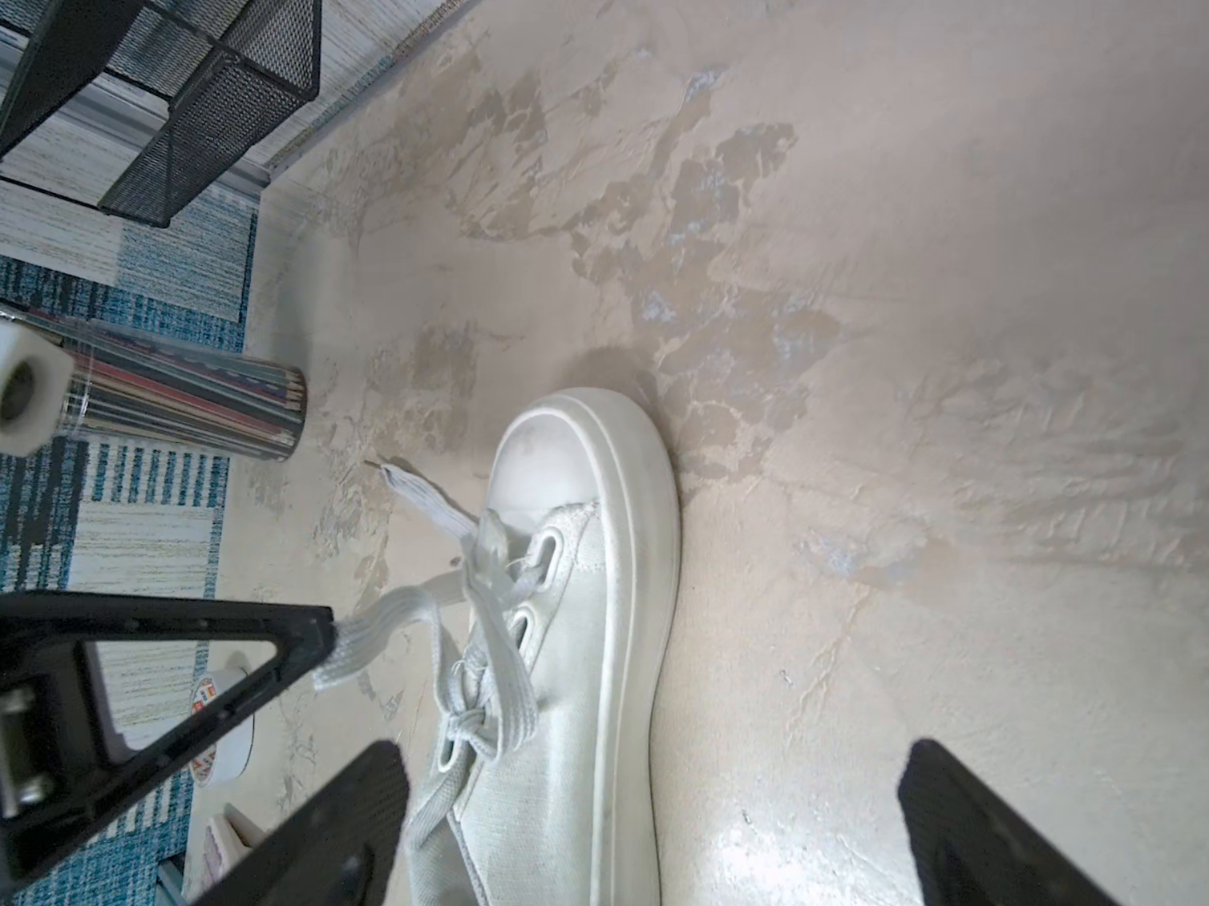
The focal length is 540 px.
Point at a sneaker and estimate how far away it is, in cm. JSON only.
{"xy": [531, 835], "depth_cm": 18.9}
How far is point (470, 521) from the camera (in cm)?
32.2
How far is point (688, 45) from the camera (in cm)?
26.4
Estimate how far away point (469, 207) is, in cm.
36.2
